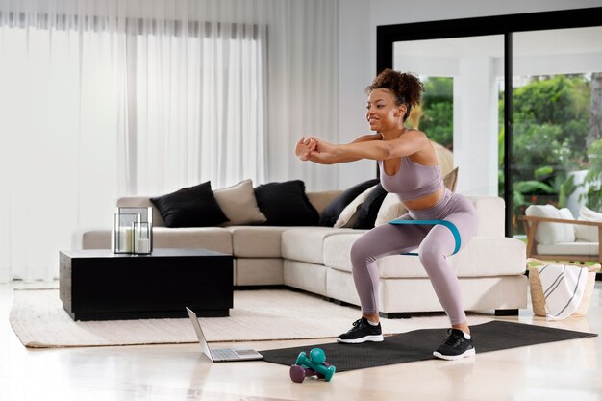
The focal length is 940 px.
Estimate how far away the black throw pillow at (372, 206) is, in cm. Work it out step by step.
Edge pixels: (379, 182), (361, 229)
True size ≈ 34.0 cm
Apparent size = √((379 - 361)² + (229 - 182)²) = 50 px
Distance from the camera = focal length × true size / apparent size = 940 × 34.0 / 50 = 639.2 cm
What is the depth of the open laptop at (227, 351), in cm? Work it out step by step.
Edge pixels: (185, 309), (262, 358)
True size ≈ 35.9 cm
Apparent size = √((262 - 185)² + (358 - 309)²) = 91 px
Distance from the camera = focal length × true size / apparent size = 940 × 35.9 / 91 = 370.8 cm
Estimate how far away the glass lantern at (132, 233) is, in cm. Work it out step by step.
Edge pixels: (132, 206), (132, 254)
True size ≈ 26.4 cm
Apparent size = 254 - 206 = 48 px
Distance from the camera = focal length × true size / apparent size = 940 × 26.4 / 48 = 517.0 cm
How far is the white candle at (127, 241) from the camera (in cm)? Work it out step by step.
Edge pixels: (126, 226), (126, 253)
True size ≈ 14.9 cm
Apparent size = 253 - 226 = 27 px
Distance from the camera = focal length × true size / apparent size = 940 × 14.9 / 27 = 518.7 cm
